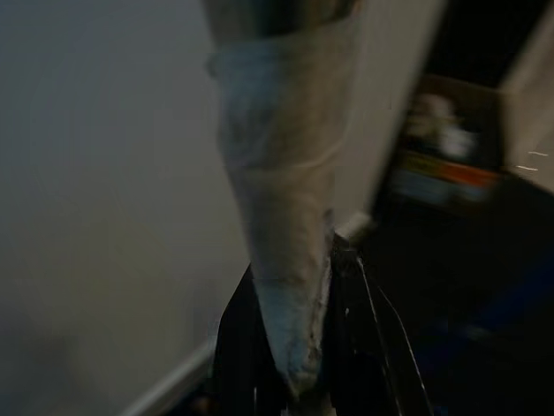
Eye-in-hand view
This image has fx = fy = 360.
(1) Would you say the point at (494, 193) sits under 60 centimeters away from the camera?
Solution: no
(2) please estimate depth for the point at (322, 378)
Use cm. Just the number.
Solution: 7.1
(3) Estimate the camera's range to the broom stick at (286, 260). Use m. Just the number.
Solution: 0.061
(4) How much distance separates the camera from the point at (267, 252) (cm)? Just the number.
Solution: 6.1
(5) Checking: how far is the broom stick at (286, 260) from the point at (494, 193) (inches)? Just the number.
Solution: 38.8
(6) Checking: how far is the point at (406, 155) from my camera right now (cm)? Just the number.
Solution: 89.1
